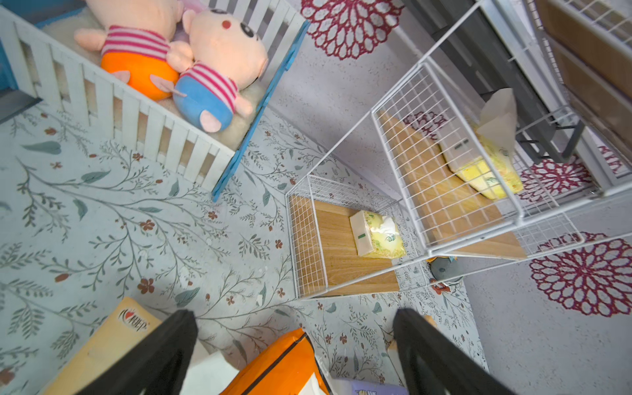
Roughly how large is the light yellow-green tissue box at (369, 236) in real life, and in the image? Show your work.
Real size: about 10.5 cm
Opposite edges: (354, 240), (398, 229)
Size in pixels = sqrt((398 - 354)^2 + (240 - 229)^2) = 45 px
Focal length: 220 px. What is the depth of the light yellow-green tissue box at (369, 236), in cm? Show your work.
Distance = focal length * real size / size in pixels = 220 * 10.5 / 45 = 51.3 cm
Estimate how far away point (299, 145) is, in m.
0.582
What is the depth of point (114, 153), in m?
0.321
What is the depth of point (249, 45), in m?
0.325
